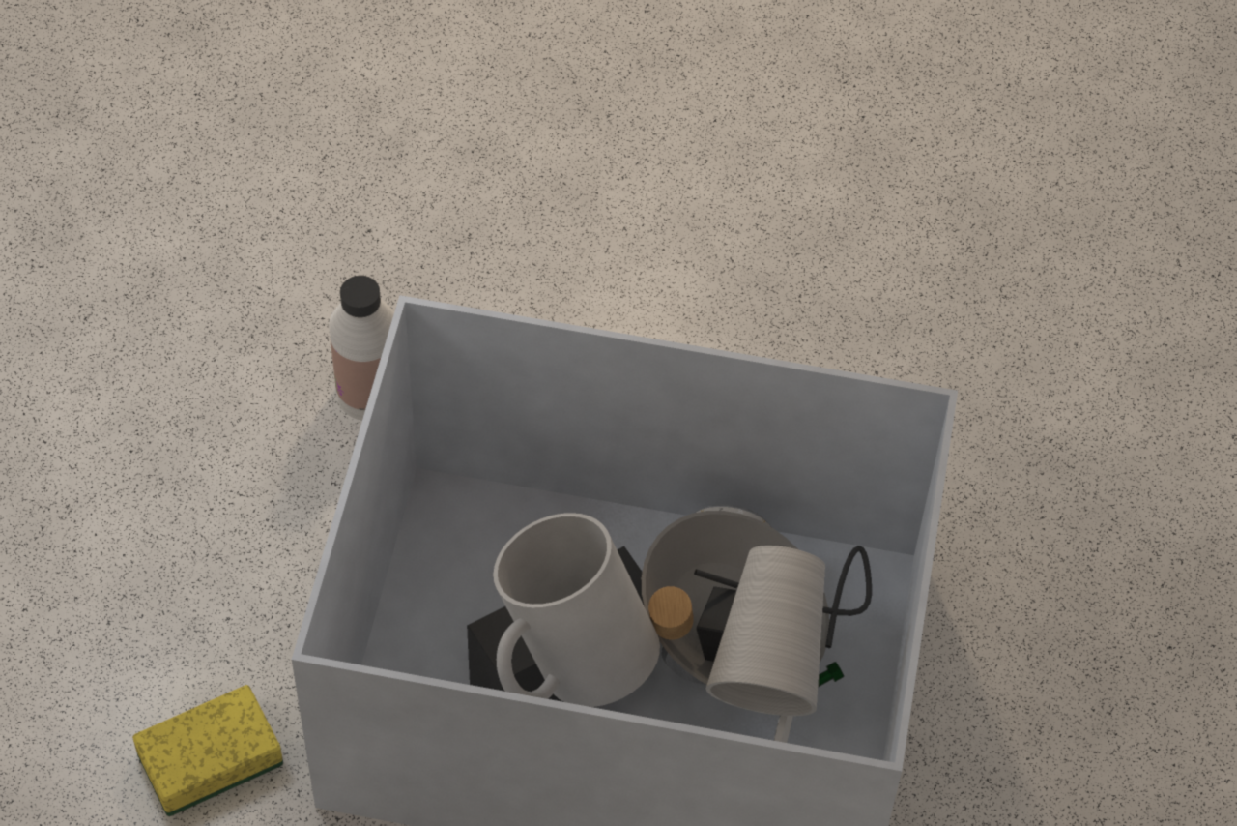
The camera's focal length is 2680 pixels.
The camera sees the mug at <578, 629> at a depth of 6 feet.
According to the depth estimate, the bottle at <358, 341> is 7 feet from the camera.
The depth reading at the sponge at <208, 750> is 6 feet.
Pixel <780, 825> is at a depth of 6 feet.
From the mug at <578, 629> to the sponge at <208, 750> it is 1 foot.
